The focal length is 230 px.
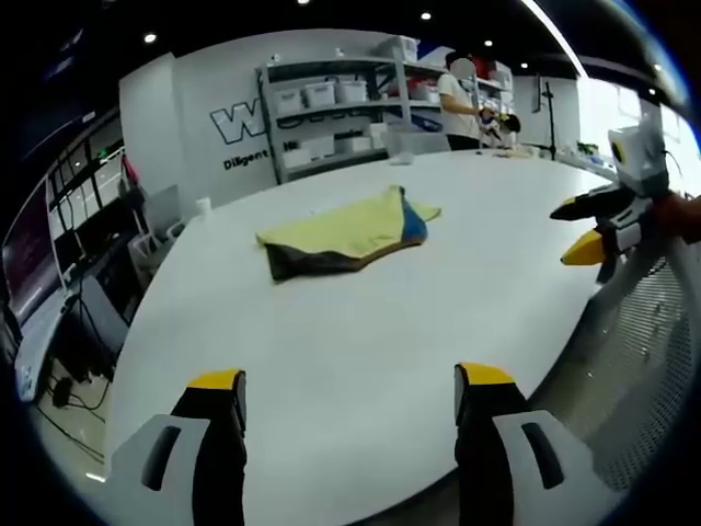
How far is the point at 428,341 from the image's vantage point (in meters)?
0.215

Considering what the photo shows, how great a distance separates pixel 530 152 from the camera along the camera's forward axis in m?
1.289

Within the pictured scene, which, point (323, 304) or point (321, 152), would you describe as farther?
point (321, 152)

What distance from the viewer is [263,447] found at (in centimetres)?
13.7

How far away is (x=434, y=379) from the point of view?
178 millimetres

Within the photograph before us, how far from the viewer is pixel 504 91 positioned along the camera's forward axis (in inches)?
114.21

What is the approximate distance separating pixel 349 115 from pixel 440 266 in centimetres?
298.0

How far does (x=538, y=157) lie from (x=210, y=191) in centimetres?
325.0

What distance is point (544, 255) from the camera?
0.291 metres

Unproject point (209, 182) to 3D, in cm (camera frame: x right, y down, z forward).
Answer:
(-164.9, -90.4, 215.9)

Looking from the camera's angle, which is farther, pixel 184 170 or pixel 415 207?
pixel 184 170

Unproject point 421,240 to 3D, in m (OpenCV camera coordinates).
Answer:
(0.112, -0.037, 0.384)

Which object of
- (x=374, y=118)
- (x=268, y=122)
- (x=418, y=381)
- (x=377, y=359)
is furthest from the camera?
(x=374, y=118)

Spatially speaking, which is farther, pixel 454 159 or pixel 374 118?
pixel 374 118

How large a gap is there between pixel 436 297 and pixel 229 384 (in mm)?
241

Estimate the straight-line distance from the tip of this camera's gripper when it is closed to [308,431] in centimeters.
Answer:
10.0

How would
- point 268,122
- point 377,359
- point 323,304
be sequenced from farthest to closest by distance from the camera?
1. point 268,122
2. point 323,304
3. point 377,359

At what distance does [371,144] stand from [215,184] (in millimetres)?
1844

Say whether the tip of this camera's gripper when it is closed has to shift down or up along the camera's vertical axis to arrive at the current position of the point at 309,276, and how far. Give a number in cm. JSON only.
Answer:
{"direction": "up", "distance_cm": 2.9}

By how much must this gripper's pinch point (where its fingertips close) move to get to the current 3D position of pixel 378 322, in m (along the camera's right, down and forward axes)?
(0.028, 0.016, 0.125)

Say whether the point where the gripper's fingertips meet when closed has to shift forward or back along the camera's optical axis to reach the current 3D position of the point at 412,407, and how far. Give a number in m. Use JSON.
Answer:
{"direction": "forward", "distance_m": 0.036}

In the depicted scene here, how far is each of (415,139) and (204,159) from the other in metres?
2.215

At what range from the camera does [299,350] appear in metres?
0.230

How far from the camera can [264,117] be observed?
84.85 inches

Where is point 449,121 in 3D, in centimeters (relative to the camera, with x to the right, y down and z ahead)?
(75.4, -112.5, 150.1)

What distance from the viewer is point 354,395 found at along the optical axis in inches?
7.04

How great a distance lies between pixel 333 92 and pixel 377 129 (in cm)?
68.2
